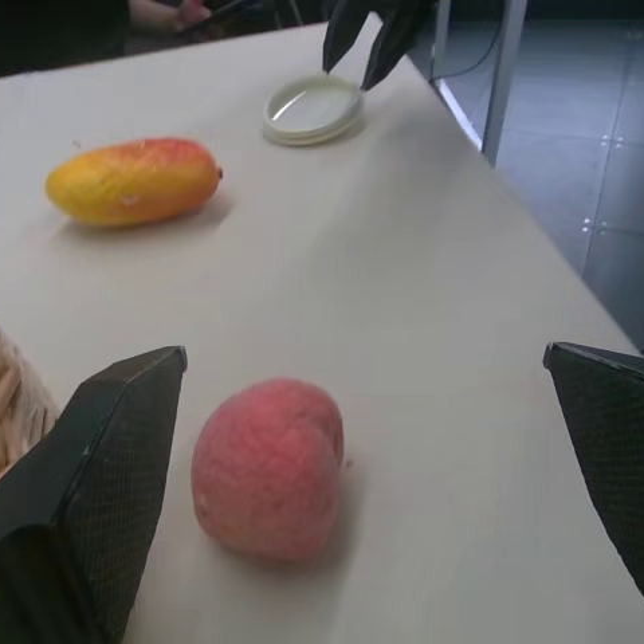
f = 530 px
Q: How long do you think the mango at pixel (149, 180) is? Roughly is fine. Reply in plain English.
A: Around 11 cm long.
